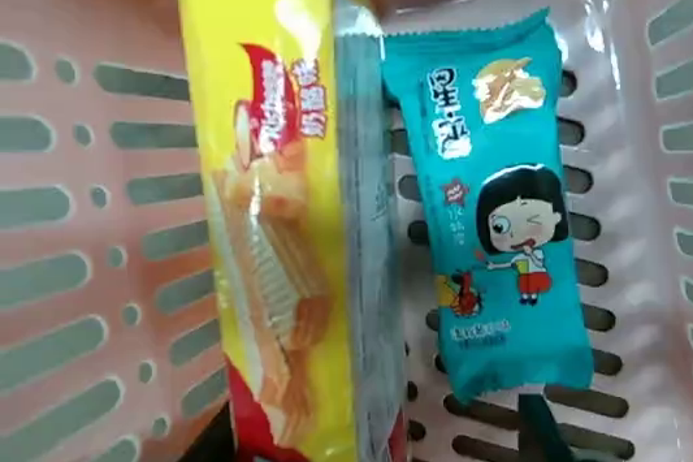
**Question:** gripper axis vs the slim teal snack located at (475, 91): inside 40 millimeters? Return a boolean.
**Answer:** false

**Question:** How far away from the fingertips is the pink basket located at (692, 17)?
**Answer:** ~13.9 centimeters

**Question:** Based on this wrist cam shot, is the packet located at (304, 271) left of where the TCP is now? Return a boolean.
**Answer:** true

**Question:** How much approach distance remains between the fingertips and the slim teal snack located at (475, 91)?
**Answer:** ~1.1 centimeters

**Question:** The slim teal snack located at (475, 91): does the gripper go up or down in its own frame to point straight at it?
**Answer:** up

